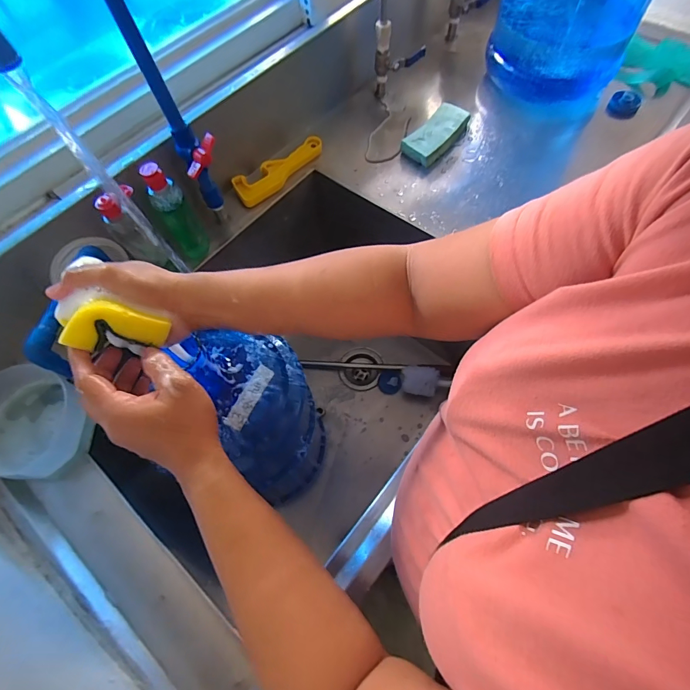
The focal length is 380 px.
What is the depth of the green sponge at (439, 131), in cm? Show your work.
Edges: (409, 159), (464, 109)
Physical size ≈ 14.5 cm
Apparent size = √((464 − 409)² + (159 − 109)²) = 74 px
Distance = focal length × physical size / apparent size = 380 × 14.5 / 74 = 74.5 cm
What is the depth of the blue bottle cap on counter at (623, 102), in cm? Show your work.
Edges: (607, 104), (641, 104)
Physical size ≈ 6.8 cm
Apparent size = 641 − 607 = 34 px
Distance = focal length × physical size / apparent size = 380 × 6.8 / 34 = 76.0 cm
